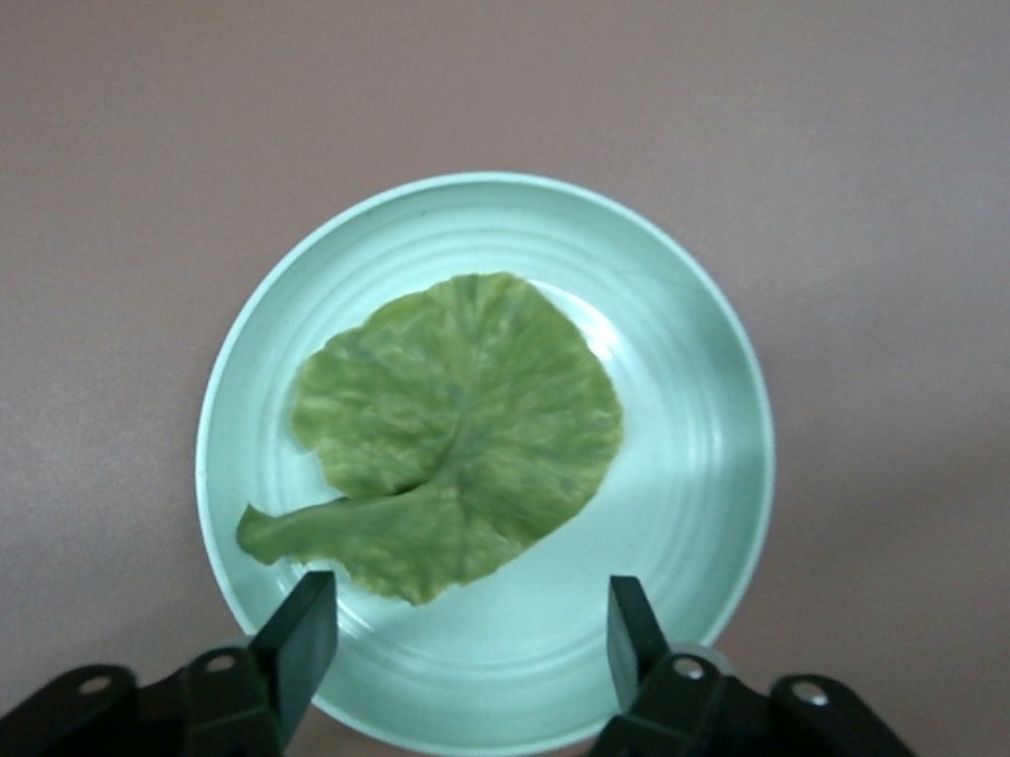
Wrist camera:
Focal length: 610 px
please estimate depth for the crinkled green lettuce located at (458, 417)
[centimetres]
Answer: 22.0
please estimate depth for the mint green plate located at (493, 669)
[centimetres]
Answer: 21.8
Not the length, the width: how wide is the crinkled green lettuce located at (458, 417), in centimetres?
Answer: 13.5
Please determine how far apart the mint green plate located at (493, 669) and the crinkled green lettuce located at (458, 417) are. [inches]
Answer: 3.6
